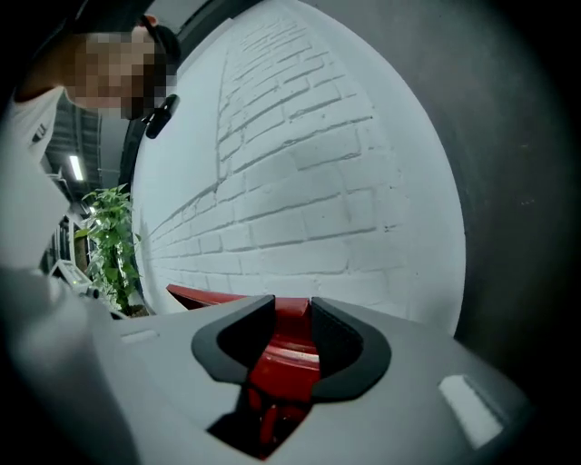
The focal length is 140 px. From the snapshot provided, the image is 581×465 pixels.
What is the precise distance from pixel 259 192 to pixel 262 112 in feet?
0.67

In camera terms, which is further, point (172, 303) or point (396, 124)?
point (172, 303)

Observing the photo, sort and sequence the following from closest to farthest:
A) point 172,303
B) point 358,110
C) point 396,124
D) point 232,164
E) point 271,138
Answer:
point 396,124 < point 358,110 < point 271,138 < point 232,164 < point 172,303

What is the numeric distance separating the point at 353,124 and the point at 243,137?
252mm

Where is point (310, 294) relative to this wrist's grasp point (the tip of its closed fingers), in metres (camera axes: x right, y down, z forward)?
(0.041, 0.066, 0.131)

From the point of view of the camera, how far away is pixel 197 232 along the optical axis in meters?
0.40

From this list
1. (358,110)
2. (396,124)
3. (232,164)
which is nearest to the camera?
(396,124)

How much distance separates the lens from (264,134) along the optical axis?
10.44 inches

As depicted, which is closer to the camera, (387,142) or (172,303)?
(387,142)

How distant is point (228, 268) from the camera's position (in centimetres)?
33.4

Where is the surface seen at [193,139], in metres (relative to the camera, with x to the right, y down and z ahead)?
(-0.372, -0.345, 0.399)

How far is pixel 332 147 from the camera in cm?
20.6

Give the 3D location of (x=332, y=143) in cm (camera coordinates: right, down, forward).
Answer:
(6.9, -14.6, 20.5)

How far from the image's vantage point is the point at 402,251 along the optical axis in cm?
16.8

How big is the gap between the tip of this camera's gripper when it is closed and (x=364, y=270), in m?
0.15

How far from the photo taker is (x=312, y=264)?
233mm

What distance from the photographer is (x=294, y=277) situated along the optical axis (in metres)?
0.25

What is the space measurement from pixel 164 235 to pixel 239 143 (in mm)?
660

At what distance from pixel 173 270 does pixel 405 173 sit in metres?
0.89

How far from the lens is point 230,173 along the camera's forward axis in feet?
1.03

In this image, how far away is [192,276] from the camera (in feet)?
1.46

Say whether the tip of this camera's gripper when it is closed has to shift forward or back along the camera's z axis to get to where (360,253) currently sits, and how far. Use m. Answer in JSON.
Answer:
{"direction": "forward", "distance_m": 0.090}

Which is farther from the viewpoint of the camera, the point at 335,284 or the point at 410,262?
the point at 335,284

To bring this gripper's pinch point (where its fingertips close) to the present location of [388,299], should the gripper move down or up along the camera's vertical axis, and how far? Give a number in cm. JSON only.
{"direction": "down", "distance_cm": 5.7}

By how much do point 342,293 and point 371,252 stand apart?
0.09m

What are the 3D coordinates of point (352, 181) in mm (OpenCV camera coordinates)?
(95, -76, 197)

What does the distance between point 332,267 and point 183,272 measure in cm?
59.8
